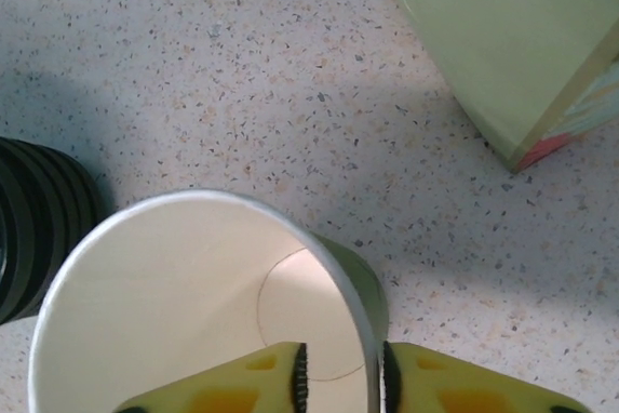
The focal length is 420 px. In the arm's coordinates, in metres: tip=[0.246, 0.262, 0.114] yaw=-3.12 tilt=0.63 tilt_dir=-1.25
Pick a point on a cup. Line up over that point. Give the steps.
Cup: at (197, 300)
Spot straight below the gripper: (392, 313)
Gap right in the image: about -0.064 m
Gap up in the image: about 0.009 m
Image right, in the arm's axes = (cos(yaw), sin(yaw)) = (cos(-3.12), sin(-3.12)) = (-1.000, -0.022)
Image up, in the arm's axes = (-sin(yaw), cos(yaw)) = (0.022, -1.000)
Move = gap right * image right + gap up * image up = -0.064 * (-1.000, -0.022) + 0.009 * (0.022, -1.000) = (0.064, -0.008) m
Target = tip + move = (0.246, 0.262) + (0.064, -0.008) = (0.310, 0.254) m
Distance to move = sqrt(0.064^2 + (-0.008)^2) = 0.064 m
Lined up before the move (within 0.02 m)? 0.064 >= 0.02, so no
